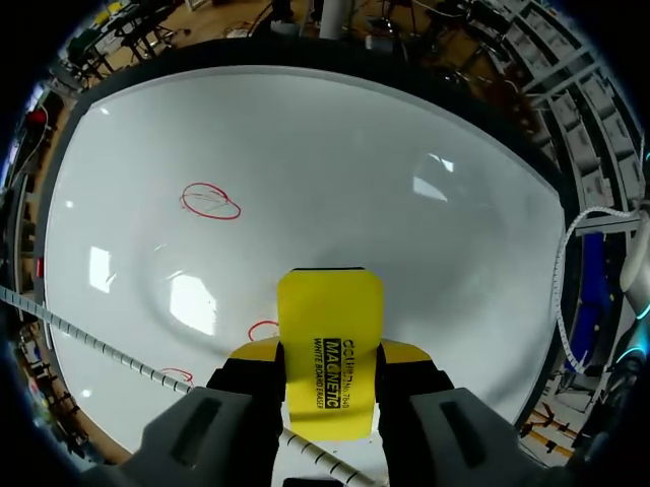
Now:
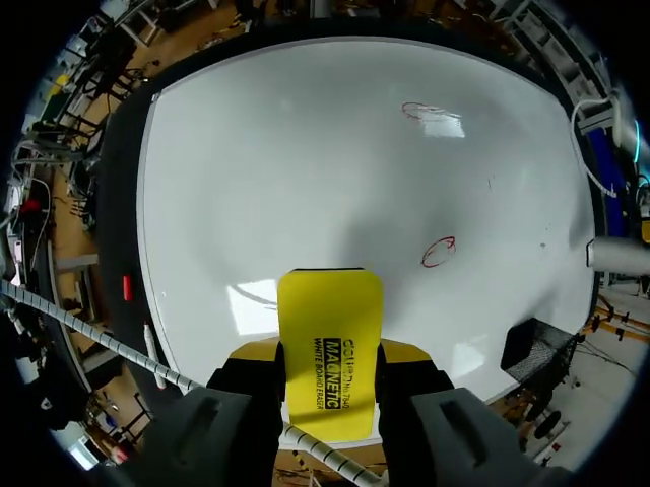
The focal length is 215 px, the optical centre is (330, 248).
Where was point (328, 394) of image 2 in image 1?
moved
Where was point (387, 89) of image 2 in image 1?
[181, 161]
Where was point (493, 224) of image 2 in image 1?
hidden
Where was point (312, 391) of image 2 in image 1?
moved
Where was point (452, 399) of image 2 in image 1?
on the gripper
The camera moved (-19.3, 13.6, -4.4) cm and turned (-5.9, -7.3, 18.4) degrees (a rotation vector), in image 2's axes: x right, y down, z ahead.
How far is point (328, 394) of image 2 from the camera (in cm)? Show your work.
Match in image 1: it moved, so can't triangulate
Estimated depth ≈ 8.4 cm
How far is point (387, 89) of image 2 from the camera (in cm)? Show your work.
Match in image 1: (181, 161)
Lens distortion: too large to triangulate
Estimated depth ≈ 19.2 cm
